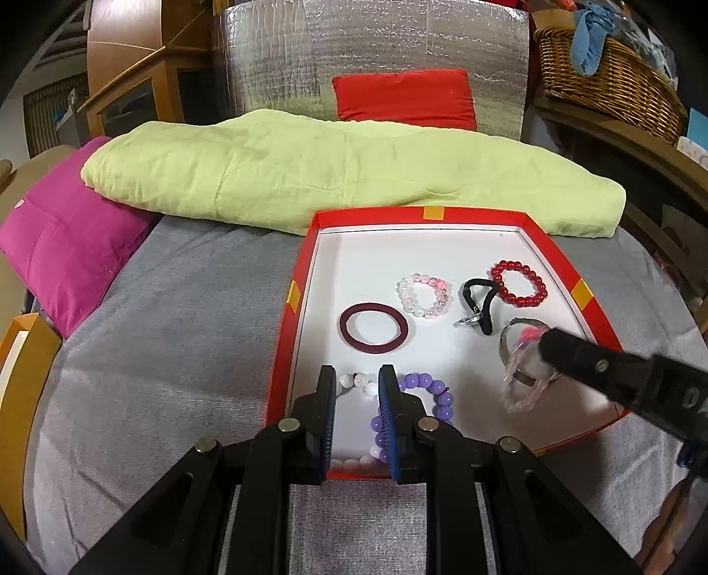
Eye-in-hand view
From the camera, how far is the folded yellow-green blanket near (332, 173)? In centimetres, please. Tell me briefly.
That's 29.0cm.

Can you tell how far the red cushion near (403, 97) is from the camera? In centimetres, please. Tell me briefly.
The depth is 59.8cm.

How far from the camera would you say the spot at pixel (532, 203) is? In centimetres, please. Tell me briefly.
It's roughly 28.9cm from the lens.

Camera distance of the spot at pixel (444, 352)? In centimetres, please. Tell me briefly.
Somewhere near 18.5cm.

